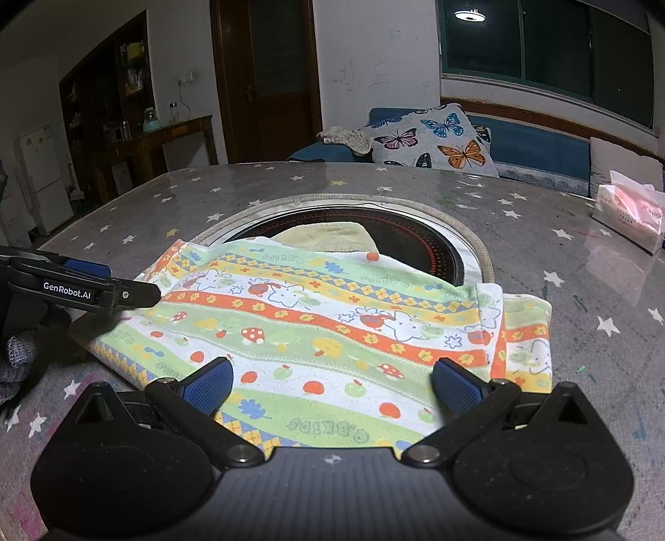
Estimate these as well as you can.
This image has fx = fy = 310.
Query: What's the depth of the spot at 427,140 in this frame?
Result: 52.3 in
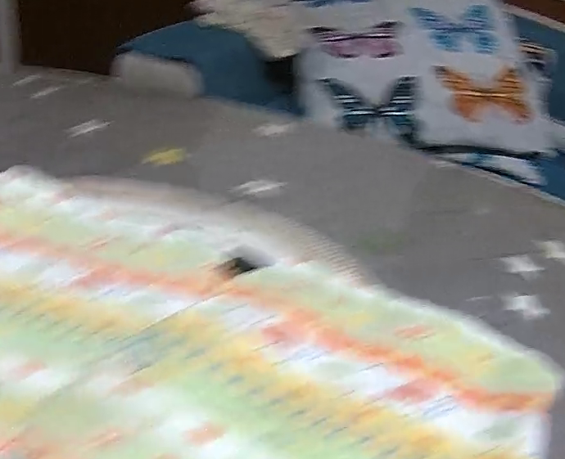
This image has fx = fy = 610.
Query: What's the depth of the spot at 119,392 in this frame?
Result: 8.7 in
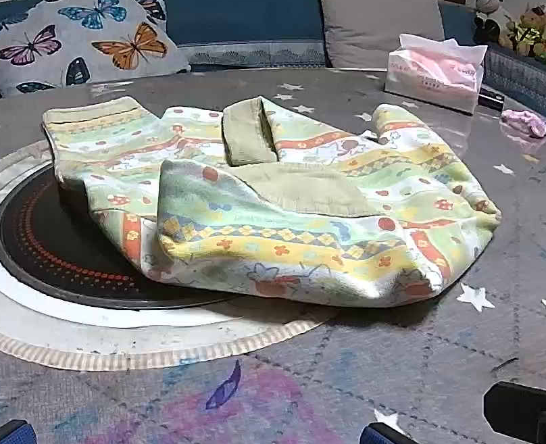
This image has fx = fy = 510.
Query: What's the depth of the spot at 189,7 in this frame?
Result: 71.0 in
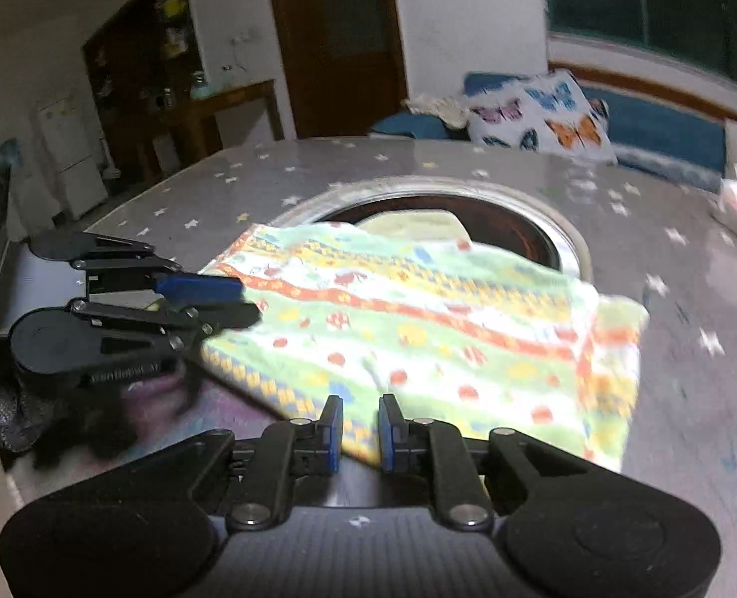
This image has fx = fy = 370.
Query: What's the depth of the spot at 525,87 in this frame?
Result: 51.3 in
